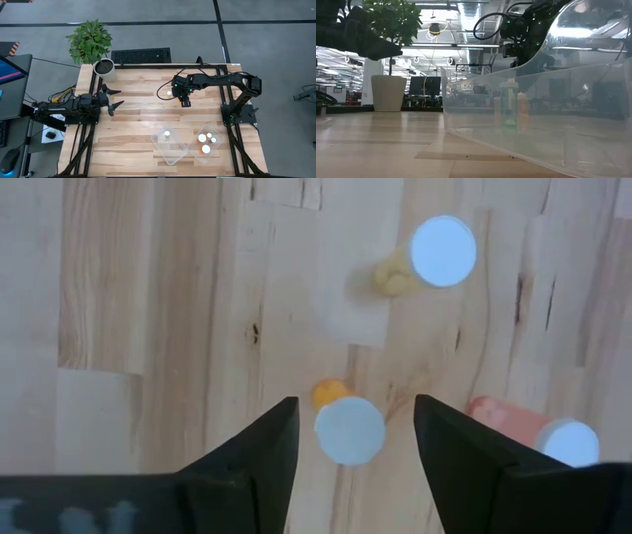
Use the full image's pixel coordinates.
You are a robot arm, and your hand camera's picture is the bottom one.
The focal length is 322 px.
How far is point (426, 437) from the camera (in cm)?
9.4
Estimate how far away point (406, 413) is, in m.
0.196
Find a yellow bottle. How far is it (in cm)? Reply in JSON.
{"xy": [442, 251], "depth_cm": 12.3}
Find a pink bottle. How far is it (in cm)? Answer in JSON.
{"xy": [565, 441], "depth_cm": 13.9}
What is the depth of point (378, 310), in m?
0.188
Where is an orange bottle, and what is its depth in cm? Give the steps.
Position in the image: (346, 429)
Edges: (323, 451), (362, 397)
Span in the image = sqrt((362 - 323)**2 + (451 - 397)**2) = 67 px
Physical span ~ 2.6 cm
Depth = focal length * physical span / span in the image = 322 * 2.6 / 67 = 12.5 cm
